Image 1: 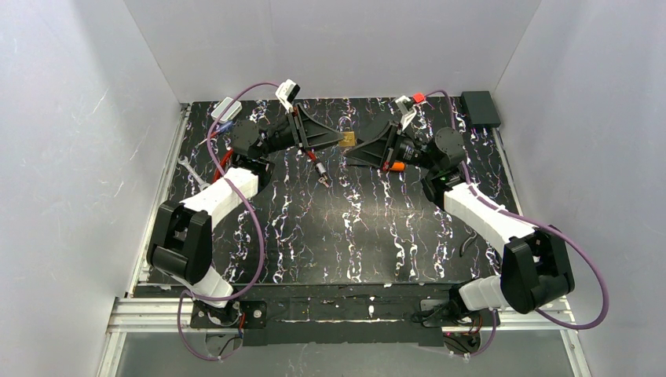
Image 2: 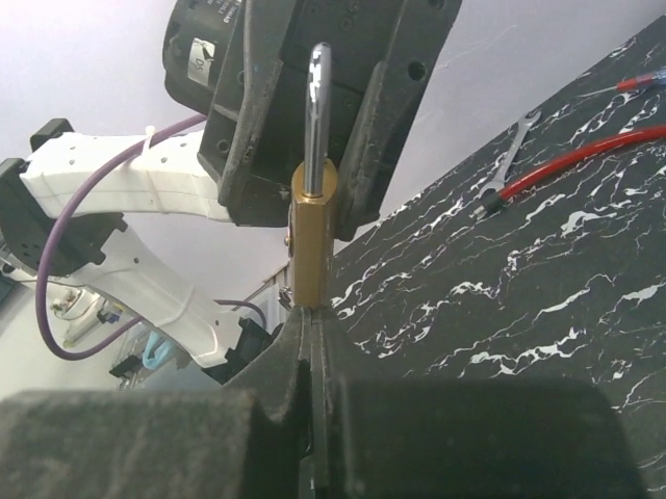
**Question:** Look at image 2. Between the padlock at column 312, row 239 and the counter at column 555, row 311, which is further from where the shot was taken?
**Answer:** the counter

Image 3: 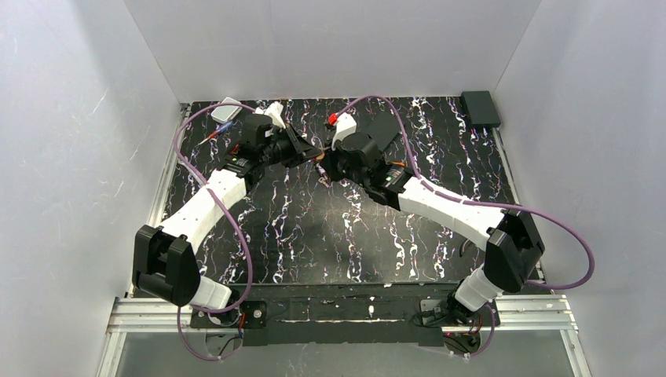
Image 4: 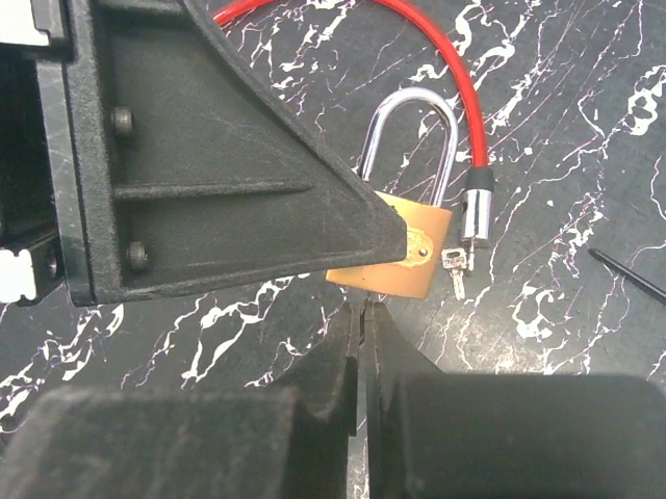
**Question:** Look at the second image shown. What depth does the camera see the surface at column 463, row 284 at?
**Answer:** 57.1 centimeters

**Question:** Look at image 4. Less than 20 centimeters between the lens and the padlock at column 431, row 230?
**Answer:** yes

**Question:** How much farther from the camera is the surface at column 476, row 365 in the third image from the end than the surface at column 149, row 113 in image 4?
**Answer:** 37.7 centimeters

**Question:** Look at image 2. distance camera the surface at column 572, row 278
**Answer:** 47.6 centimeters

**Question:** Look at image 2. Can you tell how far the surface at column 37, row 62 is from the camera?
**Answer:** 64.8 centimeters

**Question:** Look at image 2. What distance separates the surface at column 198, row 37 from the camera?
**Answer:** 25.5 centimeters

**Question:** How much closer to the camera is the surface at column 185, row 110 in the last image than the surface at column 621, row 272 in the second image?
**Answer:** 33.9 centimeters

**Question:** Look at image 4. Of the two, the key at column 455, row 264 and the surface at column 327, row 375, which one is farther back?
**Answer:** the key at column 455, row 264

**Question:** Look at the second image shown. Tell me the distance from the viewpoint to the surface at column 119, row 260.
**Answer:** 45.6 centimeters

